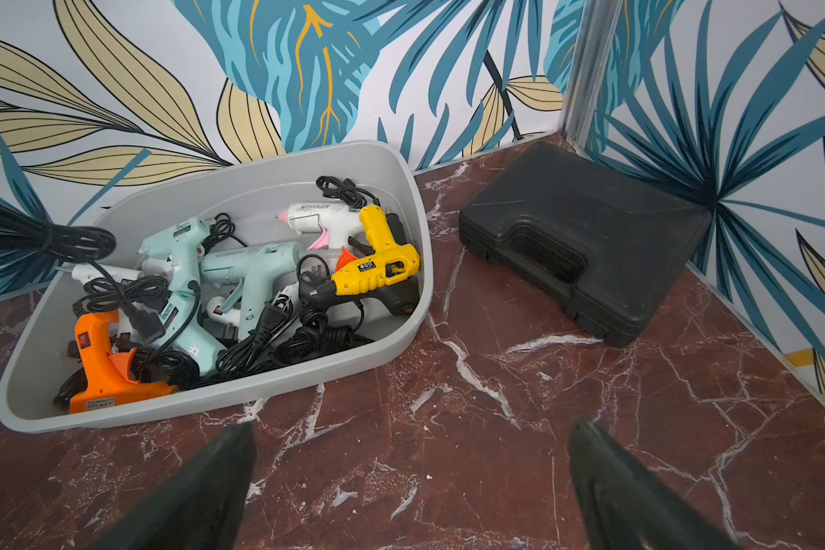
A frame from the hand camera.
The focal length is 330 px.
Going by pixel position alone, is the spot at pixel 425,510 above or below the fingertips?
below
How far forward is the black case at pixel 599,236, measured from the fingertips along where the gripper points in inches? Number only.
11.1
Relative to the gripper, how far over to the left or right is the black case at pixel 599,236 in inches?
8.4 to the right
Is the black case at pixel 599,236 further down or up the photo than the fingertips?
up
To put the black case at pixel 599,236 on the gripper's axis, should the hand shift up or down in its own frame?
down
